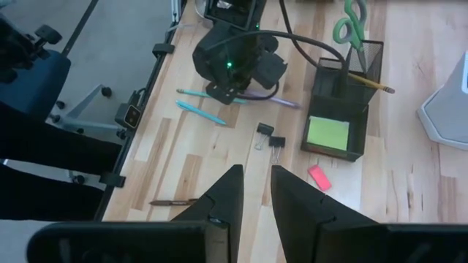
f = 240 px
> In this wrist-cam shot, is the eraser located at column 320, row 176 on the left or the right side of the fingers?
Right
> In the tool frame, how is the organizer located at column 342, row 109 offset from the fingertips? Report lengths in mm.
Right: 204 mm; down: 66 mm; forward: 359 mm
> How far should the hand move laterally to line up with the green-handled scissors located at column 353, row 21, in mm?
Right: 188 mm
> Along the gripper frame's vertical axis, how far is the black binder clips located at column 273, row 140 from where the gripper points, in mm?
Down: 133 mm
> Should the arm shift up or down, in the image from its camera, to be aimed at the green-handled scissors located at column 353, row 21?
Up
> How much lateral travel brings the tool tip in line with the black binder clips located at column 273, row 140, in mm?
Right: 70 mm
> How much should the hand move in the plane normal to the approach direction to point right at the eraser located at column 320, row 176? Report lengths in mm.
Right: 155 mm; down: 182 mm
